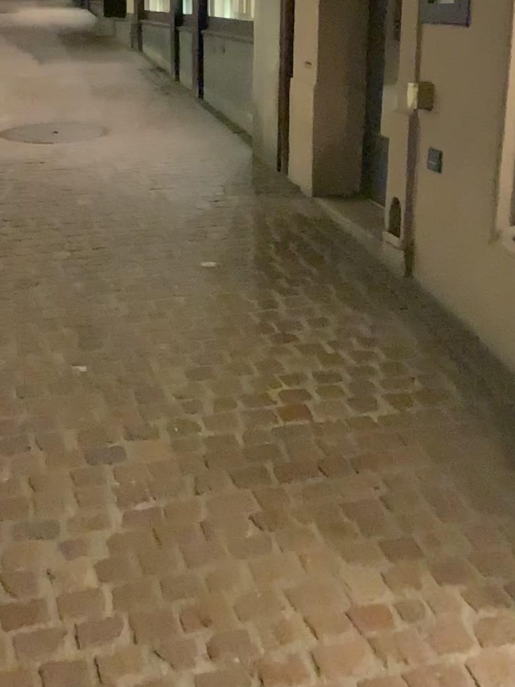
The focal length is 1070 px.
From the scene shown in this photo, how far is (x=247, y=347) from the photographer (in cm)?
347

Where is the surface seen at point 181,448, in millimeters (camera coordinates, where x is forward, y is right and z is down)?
(2824, -201, 278)

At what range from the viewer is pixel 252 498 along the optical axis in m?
2.58

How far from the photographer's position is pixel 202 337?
11.6 ft

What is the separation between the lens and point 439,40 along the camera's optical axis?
147 inches

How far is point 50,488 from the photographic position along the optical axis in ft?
8.60

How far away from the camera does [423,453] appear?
2.79 metres

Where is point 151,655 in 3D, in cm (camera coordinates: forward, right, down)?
(204, -20, 60)

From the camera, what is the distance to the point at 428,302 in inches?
152

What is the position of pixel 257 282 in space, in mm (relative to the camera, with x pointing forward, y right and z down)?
(4052, 0, -233)

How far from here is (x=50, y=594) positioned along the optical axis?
2222mm

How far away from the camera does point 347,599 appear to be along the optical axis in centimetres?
220

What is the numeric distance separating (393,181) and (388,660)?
249 centimetres
